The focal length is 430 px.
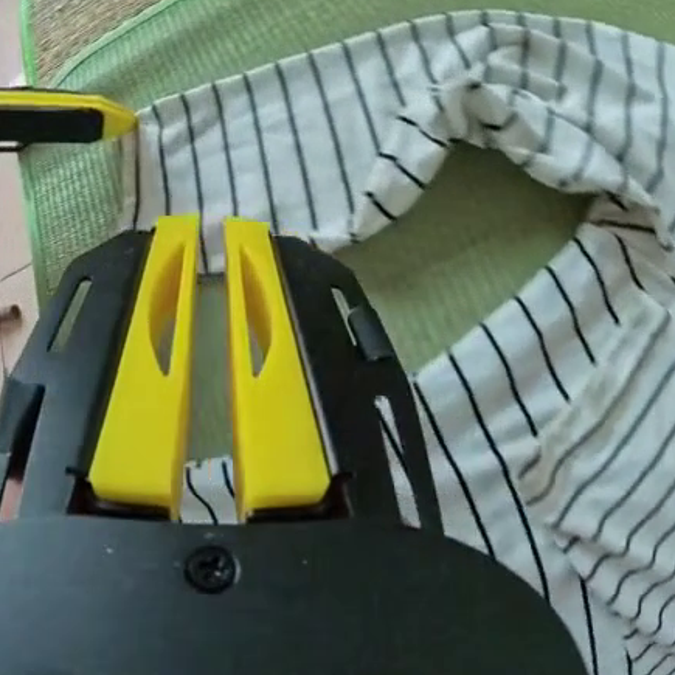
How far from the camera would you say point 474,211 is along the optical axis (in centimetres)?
23.0

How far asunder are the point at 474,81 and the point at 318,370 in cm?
17.8

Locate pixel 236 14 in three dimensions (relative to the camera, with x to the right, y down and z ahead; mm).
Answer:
(-63, -234, 252)

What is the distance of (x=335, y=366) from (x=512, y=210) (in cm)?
18.7

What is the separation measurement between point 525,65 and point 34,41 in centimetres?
43.2

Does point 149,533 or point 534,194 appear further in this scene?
point 534,194

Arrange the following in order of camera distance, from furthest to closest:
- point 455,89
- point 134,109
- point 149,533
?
1. point 134,109
2. point 455,89
3. point 149,533

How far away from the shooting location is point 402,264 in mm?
236

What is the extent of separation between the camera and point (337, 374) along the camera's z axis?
82 millimetres

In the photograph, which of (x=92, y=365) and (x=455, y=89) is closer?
(x=92, y=365)

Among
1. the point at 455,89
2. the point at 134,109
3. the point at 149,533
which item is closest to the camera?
the point at 149,533

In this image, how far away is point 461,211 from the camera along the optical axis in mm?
231

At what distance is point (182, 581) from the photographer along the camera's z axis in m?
0.048

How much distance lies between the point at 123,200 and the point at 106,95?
10.0 cm

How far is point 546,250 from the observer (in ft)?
0.737

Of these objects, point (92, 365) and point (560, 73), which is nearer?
point (92, 365)

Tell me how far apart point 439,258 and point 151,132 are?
0.204 metres

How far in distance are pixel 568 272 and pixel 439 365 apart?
0.273ft

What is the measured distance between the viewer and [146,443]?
0.065m

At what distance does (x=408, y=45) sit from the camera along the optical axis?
233mm

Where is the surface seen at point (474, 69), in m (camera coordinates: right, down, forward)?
(0.088, -0.147, 0.218)

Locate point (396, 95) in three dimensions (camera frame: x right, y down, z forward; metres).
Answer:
(0.042, -0.140, 0.235)

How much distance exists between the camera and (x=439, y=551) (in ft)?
0.195
